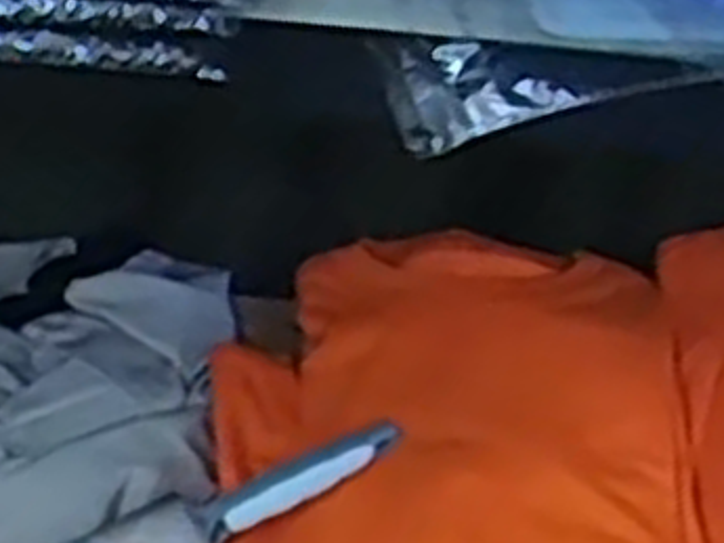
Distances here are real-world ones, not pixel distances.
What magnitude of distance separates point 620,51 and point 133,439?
506mm

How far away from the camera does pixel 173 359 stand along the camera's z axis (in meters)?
0.985

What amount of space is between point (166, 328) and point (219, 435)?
9.3 centimetres

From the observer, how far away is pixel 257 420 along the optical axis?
3.093 feet

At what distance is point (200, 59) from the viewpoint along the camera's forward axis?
0.466m

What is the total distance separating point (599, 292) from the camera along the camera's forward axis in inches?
37.33

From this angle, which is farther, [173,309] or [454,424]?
[173,309]

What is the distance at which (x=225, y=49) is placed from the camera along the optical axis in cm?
46.2

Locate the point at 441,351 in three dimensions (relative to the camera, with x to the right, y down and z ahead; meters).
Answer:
(0.044, 0.044, 0.905)

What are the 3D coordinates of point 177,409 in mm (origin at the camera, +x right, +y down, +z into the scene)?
(-108, 81, 941)

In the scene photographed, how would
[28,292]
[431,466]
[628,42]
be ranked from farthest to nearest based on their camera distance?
[28,292] → [431,466] → [628,42]

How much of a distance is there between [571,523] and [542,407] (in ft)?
0.227

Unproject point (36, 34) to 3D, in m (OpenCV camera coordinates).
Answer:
(-0.095, -0.069, 0.463)

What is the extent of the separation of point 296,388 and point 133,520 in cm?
14.8

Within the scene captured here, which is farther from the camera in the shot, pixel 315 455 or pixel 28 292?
pixel 28 292

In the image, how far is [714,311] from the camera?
95.8 centimetres

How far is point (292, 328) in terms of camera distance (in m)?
1.013

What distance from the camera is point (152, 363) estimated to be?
0.971 meters

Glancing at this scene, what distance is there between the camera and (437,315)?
927mm

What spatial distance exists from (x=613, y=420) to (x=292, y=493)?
0.176 m

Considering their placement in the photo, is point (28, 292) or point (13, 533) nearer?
point (13, 533)

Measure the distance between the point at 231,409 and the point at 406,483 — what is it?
13.6 cm

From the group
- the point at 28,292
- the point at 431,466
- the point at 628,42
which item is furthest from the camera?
the point at 28,292
